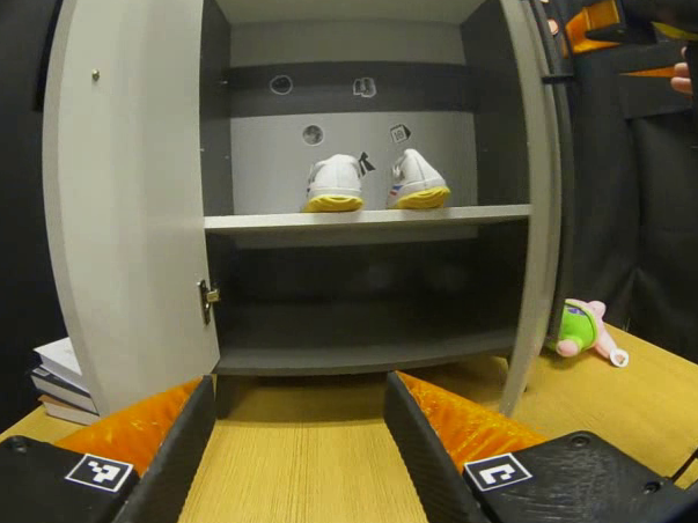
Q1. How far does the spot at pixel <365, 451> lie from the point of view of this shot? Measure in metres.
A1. Estimated at 0.412 metres.

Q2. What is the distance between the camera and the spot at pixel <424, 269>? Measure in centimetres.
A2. Roughly 70.2 centimetres from the viewpoint.

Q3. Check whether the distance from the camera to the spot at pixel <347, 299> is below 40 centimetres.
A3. no

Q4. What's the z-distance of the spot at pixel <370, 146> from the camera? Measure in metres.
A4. Its depth is about 0.682 metres.

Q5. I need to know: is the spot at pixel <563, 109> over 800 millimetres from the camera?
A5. no

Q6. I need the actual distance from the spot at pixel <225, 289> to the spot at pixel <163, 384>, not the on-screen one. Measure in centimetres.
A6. 26.5 centimetres

